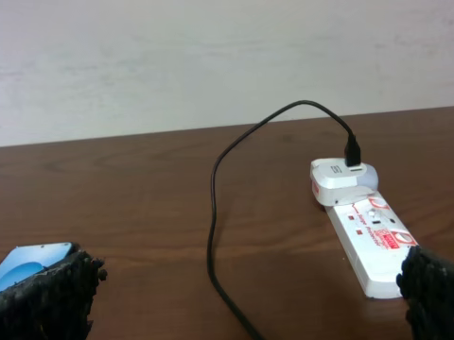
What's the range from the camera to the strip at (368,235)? roughly 0.295 meters
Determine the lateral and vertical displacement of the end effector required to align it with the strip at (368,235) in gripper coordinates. right 0.121 meters, down 0.110 meters
